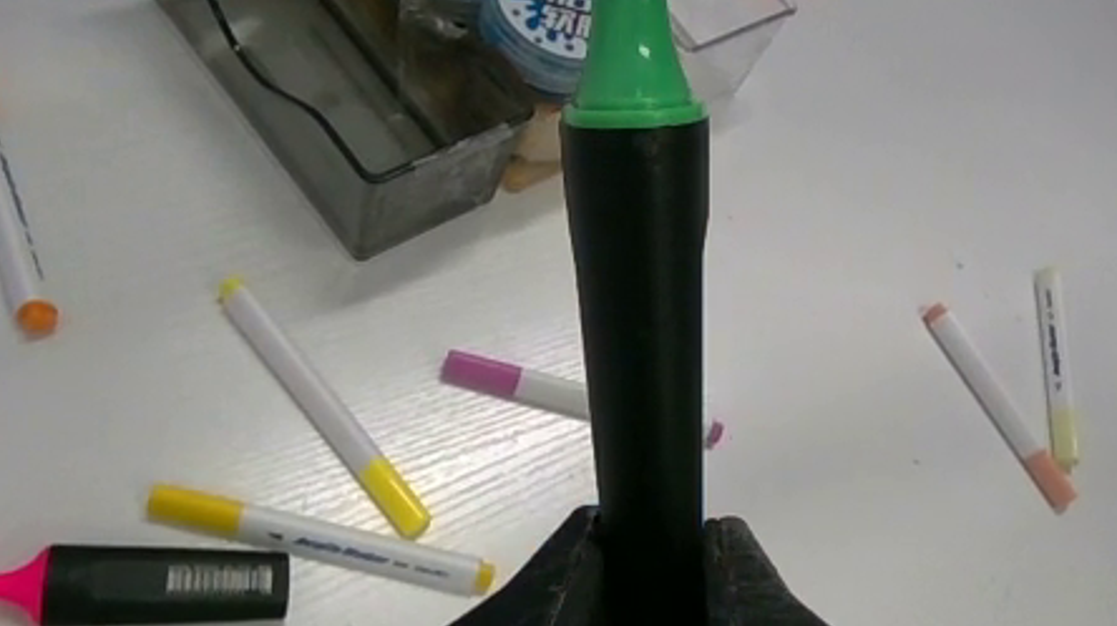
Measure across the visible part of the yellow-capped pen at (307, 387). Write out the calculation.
Real span ≈ 12.4 cm
Opposite edges: (224, 282), (421, 531)
Span in pixels = √((421 − 224)² + (531 − 282)²) = 318 px
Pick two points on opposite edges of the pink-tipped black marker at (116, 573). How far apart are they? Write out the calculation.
Real span ≈ 2.5 cm
Opposite edges: (116, 546), (116, 624)
Span in pixels = 624 − 546 = 78 px
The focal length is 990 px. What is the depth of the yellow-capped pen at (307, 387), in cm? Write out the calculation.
Distance from the camera = focal length × real span / span in pixels = 990 × 12.4 / 318 = 38.6 cm
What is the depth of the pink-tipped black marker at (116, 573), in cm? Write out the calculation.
Distance from the camera = focal length × real span / span in pixels = 990 × 2.5 / 78 = 31.7 cm
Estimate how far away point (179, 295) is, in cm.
37.5
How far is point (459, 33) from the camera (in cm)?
41.5
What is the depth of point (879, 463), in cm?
47.2
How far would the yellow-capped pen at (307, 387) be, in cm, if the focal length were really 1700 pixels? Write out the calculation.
Distance from the camera = focal length × real span / span in pixels = 1700 × 12.4 / 318 = 66.3 cm
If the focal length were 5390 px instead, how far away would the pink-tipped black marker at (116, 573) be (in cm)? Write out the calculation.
Distance from the camera = focal length × real span / span in pixels = 5390 × 2.5 / 78 = 172.8 cm
